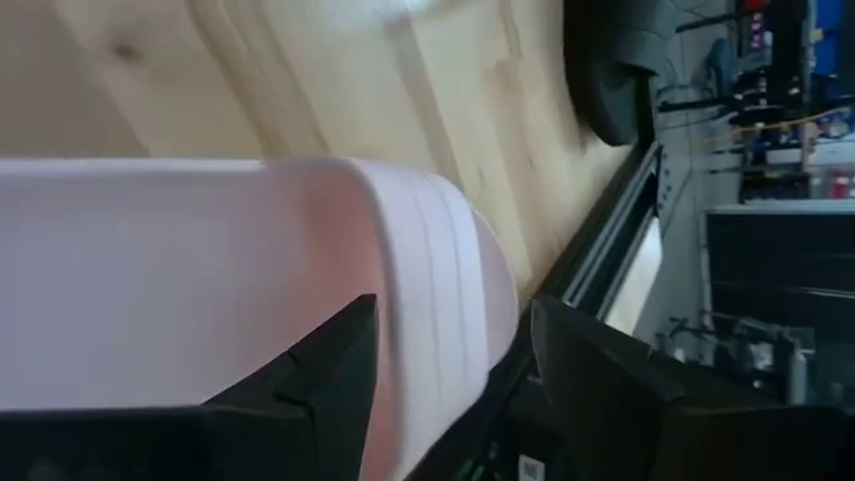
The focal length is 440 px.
**Please say whether the pink slide at (242, 294) lies to the right of the robot's hand. Return a boolean.**
False

